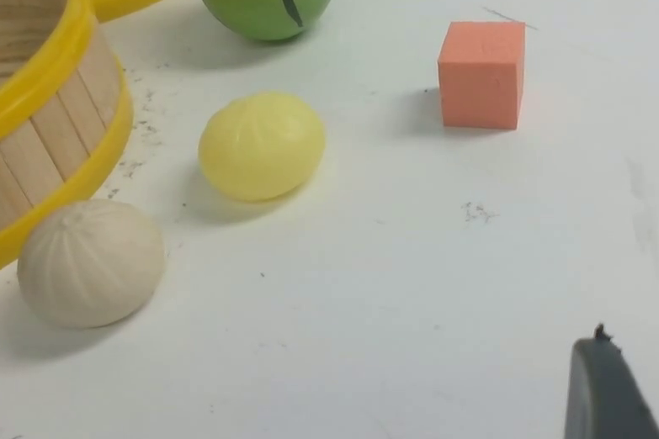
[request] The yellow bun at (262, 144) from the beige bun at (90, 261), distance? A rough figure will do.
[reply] It's about 0.08 m.
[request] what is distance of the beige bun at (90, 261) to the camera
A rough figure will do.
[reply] I'd say 0.27 m.
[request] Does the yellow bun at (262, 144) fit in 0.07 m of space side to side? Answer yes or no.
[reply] yes
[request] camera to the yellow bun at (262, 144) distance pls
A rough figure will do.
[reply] Roughly 0.30 m.
